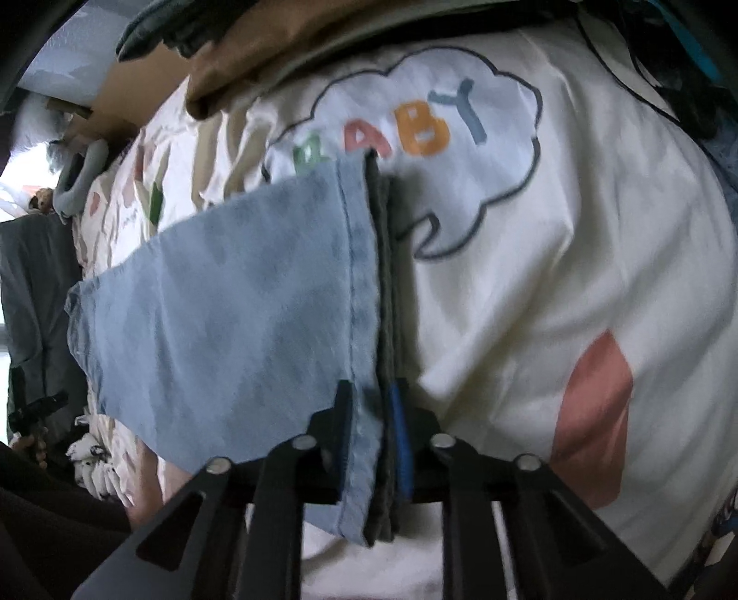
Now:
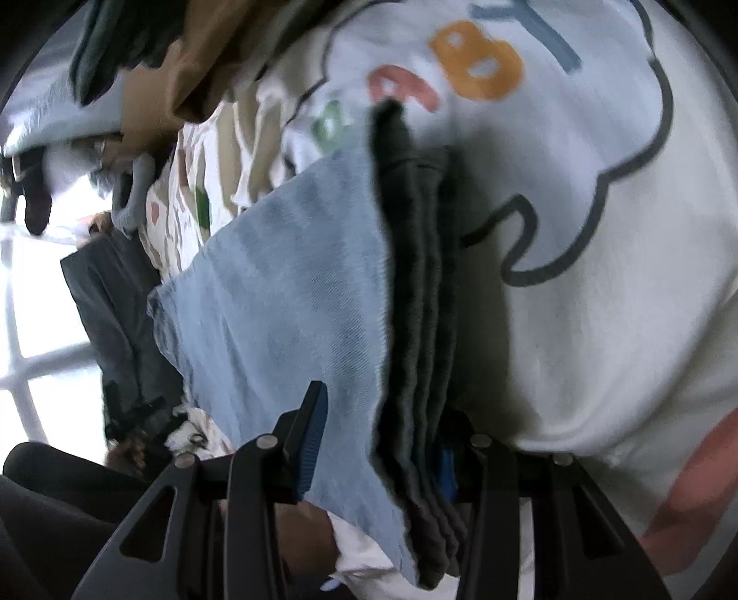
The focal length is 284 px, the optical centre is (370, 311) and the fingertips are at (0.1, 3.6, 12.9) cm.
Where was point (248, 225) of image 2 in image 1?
[216, 217]
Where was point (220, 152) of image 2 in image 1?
[197, 153]
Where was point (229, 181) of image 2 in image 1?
[200, 179]
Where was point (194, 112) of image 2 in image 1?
[200, 110]
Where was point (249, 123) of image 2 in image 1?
[234, 135]
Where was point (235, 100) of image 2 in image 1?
[229, 113]
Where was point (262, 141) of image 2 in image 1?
[246, 152]
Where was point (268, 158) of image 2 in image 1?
[247, 166]
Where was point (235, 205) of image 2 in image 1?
[203, 200]
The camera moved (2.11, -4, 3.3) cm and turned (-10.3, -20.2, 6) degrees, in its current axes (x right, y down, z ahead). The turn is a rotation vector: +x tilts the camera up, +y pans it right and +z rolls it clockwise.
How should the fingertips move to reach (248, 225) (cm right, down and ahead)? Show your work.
In image 1: (216, 217)
Lens distortion: too large to triangulate
Depth by eye ~ 16.1 cm
Right of the camera ~ -7.7 cm
Down from the camera ~ -5.4 cm
Offset = (right, down, depth) - fingertips = (-7.7, -5.4, 16.1) - (0.1, 3.6, 12.9) = (-7.8, -9.0, 3.2) cm
Between the fingers? no
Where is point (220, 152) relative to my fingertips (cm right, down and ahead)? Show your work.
In image 1: (197, 153)
Lens distortion: too large to triangulate
Depth by eye ~ 19.5 cm
Right of the camera ~ -13.1 cm
Down from the camera ~ -13.9 cm
Offset = (right, down, depth) - fingertips = (-13.1, -13.9, 19.5) - (0.1, 3.6, 12.9) = (-13.2, -17.5, 6.6) cm
Between the fingers? no
